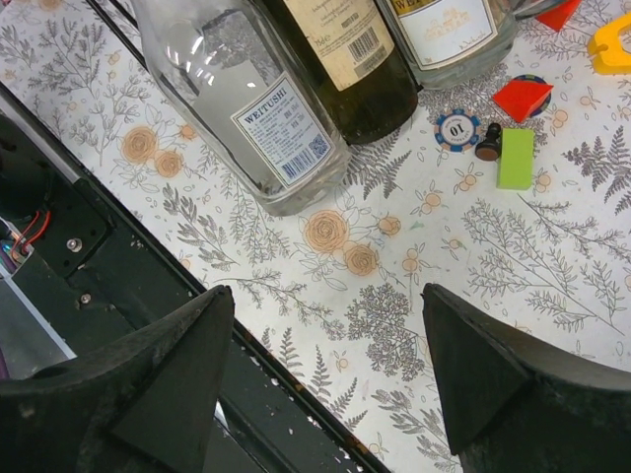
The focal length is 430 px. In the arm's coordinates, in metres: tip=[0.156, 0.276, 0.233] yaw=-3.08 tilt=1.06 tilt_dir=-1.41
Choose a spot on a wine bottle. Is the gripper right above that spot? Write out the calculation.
Wine bottle: pixel (335, 32)
Spot straight below the gripper: (376, 308)
Gap right in the image ~ -0.015 m
Gap up in the image ~ 0.187 m
Image right, in the arm's axes = (cos(yaw), sin(yaw)) = (cos(-3.08), sin(-3.08)) = (-0.998, -0.062)
Image up, in the arm's axes = (-sin(yaw), cos(yaw)) = (0.062, -0.998)
Move = gap right * image right + gap up * image up = -0.015 * (-0.998, -0.062) + 0.187 * (0.062, -0.998) = (0.027, -0.186) m
New position = tip + move = (0.156, 0.276) + (0.027, -0.186) = (0.183, 0.090) m
Distance to move = sqrt(0.027**2 + (-0.186)**2) = 0.188 m
Lined up (within 0.02 m)? 0.188 >= 0.02, so no
